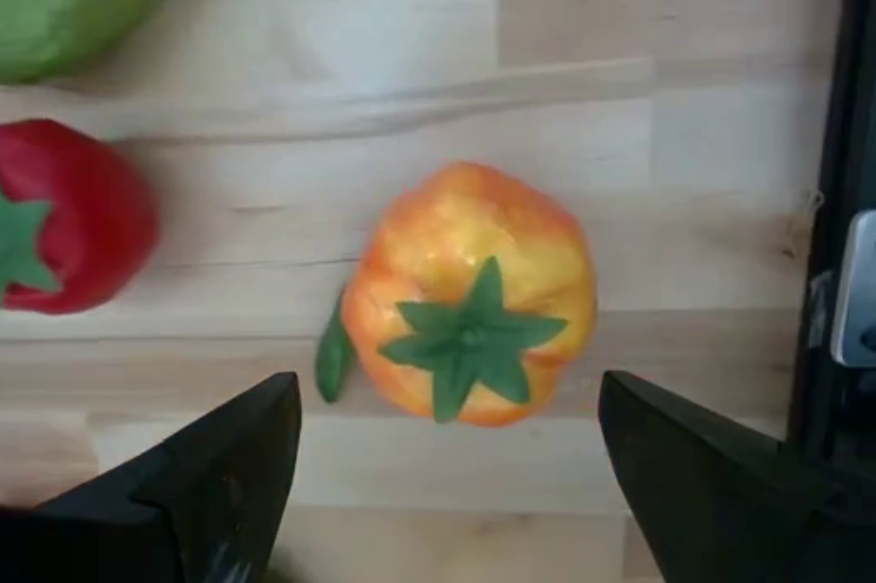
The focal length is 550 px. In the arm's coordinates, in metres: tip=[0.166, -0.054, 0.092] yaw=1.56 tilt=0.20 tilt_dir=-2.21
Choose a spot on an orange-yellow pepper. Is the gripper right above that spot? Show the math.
Orange-yellow pepper: at (476, 292)
Where the gripper would land: (465, 336)
Gap right in the image ≈ 0.003 m
Gap up in the image ≈ 0.012 m
Image right, in the arm's axes = (cos(yaw), sin(yaw)) = (cos(1.56), sin(1.56)) = (0.011, 1.000)
Image up, in the arm's axes = (-sin(yaw), cos(yaw)) = (-1.000, 0.011)
Move = gap right × image right + gap up × image up = 0.003 × (0.011, 1.000) + 0.012 × (-1.000, 0.011) = (-0.012, 0.003) m
Target = tip + move = (0.166, -0.054) + (-0.012, 0.003) = (0.154, -0.051) m
Length of the move = √((-0.012)² + 0.003²) = 0.012 m
Lined up (within 0.02 m)? 0.012 < 0.02, so yes
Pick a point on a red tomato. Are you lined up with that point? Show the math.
Red tomato: at (27, 220)
Where the gripper would land: (465, 336)
Gap right in the image ≈ -0.134 m
Gap up in the image ≈ 0.029 m
Image right, in the arm's axes = (cos(yaw), sin(yaw)) = (cos(1.56), sin(1.56)) = (0.011, 1.000)
Image up, in the arm's axes = (-sin(yaw), cos(yaw)) = (-1.000, 0.011)
Move = gap right × image right + gap up × image up = -0.134 × (0.011, 1.000) + 0.029 × (-1.000, 0.011) = (-0.030, -0.134) m
Target = tip + move = (0.166, -0.054) + (-0.030, -0.134) = (0.136, -0.188) m
Length of the move = √((-0.030)² + (-0.134)²) = 0.137 m
Lined up (within 0.02 m)? 0.137 ≥ 0.02, so no
